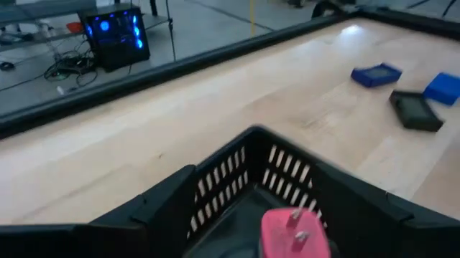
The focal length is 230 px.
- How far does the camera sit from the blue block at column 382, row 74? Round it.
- About 0.33 m.
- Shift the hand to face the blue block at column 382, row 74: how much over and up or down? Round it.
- Right by 0.20 m, then up by 0.02 m.
